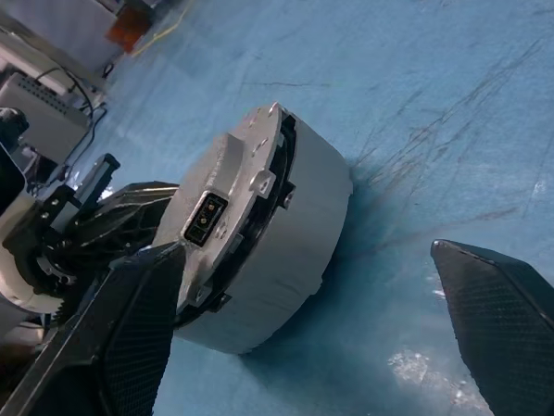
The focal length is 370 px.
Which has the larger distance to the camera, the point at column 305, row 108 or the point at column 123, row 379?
the point at column 305, row 108

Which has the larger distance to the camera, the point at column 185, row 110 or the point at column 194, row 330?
the point at column 185, row 110

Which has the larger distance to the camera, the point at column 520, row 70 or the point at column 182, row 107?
the point at column 182, row 107

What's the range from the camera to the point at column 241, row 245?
about 11.6cm

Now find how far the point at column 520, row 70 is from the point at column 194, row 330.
about 14.5cm

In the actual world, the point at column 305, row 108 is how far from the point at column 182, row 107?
about 22.7cm

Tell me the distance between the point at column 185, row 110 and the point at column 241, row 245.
about 30.2cm

